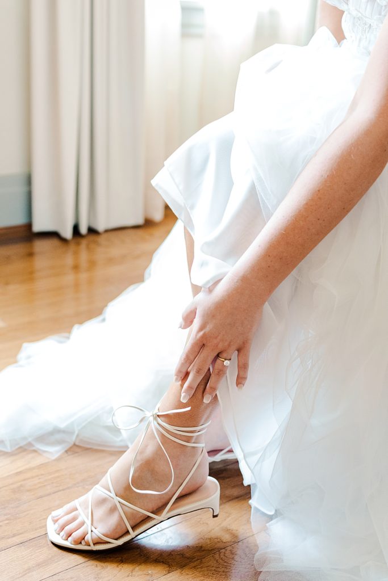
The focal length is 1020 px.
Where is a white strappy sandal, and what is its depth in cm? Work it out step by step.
Pixel: (163, 513)
Opposite edges: (75, 550), (209, 422)
Size in the image = √((209 − 75)² + (550 − 422)²) = 185 px
Actual size ≈ 25.0 cm
Depth = focal length × actual size / size in the image = 1020 × 25.0 / 185 = 137.8 cm
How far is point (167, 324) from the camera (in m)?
1.704
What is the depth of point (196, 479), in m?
1.408
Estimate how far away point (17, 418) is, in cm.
163.2
